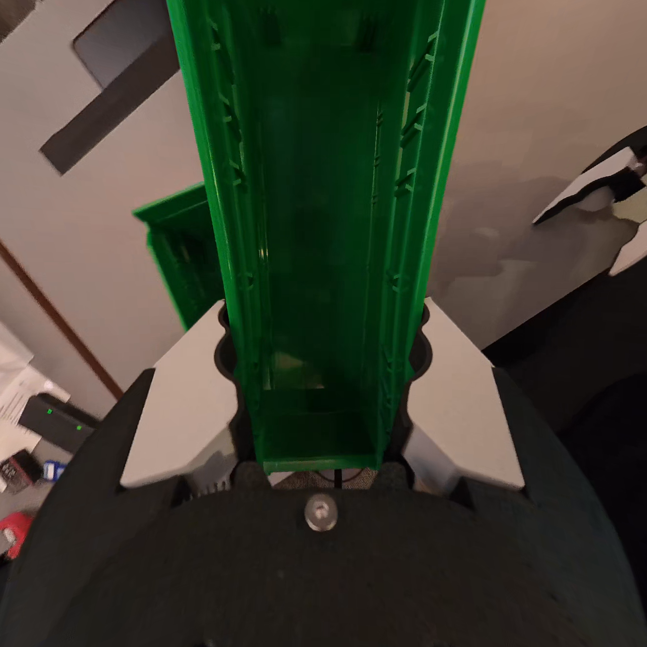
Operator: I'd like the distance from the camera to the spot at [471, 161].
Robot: 37.5 cm
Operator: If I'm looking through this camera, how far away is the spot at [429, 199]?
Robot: 10.9 cm
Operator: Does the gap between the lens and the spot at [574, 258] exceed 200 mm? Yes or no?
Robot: yes
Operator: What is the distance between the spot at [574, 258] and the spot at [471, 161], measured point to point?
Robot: 19.9 cm
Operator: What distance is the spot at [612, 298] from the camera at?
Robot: 39.0 cm
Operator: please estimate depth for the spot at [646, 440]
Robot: 32.6 cm
